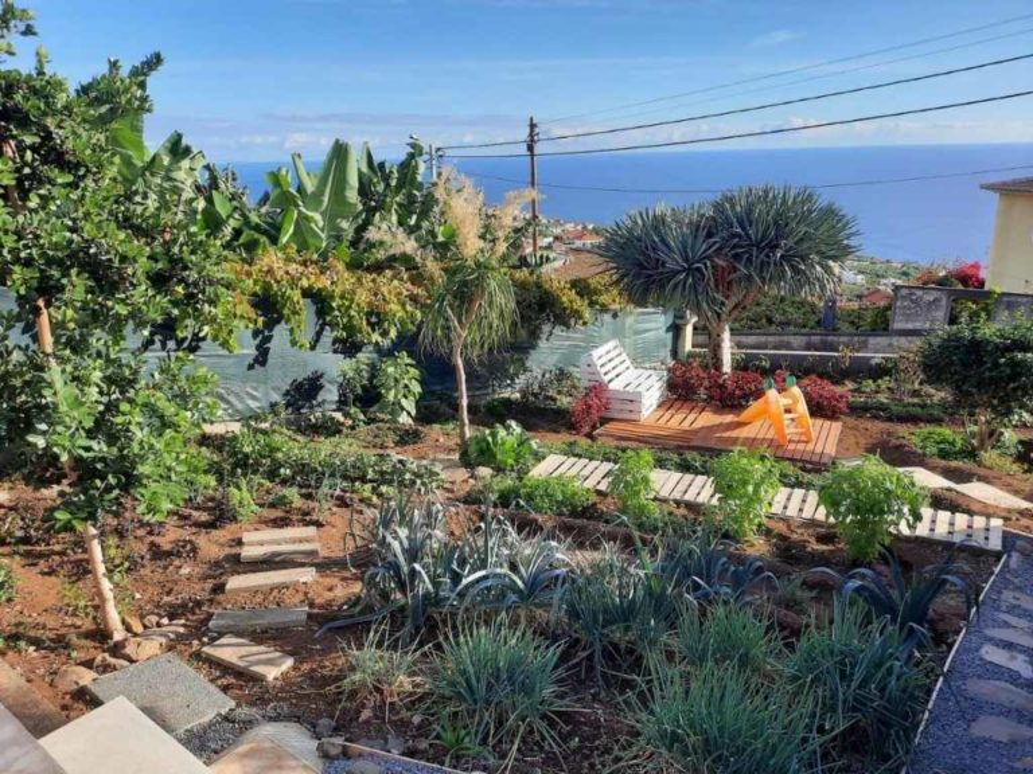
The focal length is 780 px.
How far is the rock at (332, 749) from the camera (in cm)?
302.7
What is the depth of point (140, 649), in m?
3.75
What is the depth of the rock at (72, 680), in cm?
348.0
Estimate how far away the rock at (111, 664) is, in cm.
361.7
